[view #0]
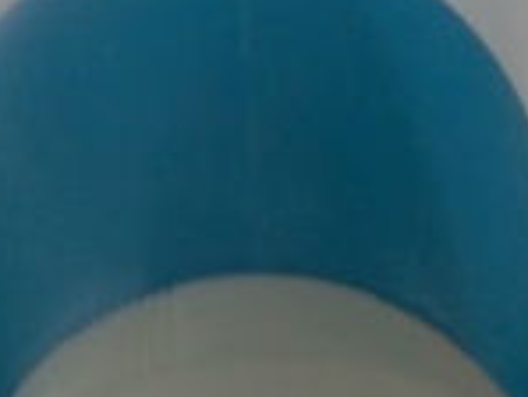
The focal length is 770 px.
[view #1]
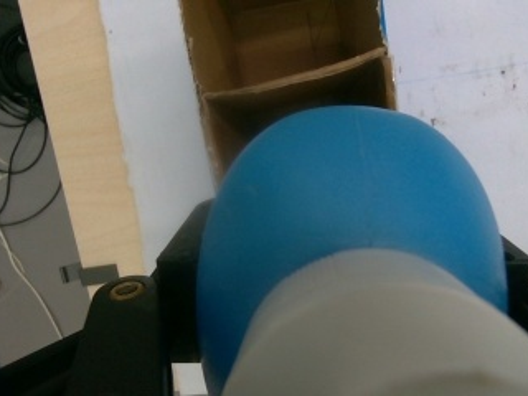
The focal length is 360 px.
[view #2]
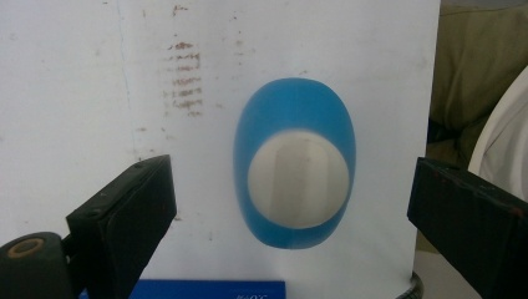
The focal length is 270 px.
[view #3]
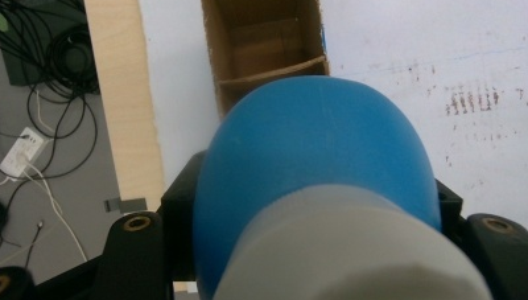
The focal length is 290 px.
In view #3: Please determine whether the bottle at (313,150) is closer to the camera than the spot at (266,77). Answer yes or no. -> Yes
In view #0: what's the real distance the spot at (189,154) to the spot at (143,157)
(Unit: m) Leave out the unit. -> 0.004
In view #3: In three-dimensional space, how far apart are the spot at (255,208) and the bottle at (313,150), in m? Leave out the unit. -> 0.023
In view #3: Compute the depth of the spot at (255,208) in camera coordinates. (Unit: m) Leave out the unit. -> 0.076
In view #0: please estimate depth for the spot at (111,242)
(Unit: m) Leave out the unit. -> 0.068
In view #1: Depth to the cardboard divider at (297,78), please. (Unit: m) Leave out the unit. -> 0.182
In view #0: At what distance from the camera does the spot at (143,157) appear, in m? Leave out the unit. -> 0.070
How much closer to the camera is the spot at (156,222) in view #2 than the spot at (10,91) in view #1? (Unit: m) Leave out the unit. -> 1.002
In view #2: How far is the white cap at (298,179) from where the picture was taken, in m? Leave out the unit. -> 0.079
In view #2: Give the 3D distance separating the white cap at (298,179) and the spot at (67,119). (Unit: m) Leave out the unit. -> 0.294
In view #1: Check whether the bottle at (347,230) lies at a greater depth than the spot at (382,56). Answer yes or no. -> No
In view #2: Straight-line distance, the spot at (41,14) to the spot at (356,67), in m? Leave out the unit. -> 0.307
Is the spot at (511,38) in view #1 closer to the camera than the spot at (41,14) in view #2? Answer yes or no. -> No
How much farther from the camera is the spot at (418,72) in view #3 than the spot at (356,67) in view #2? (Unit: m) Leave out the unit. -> 0.135
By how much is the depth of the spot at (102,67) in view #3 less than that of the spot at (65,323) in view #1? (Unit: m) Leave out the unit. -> 0.769
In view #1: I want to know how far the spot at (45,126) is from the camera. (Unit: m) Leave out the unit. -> 1.118
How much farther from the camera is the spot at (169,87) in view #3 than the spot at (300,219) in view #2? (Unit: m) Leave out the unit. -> 0.337
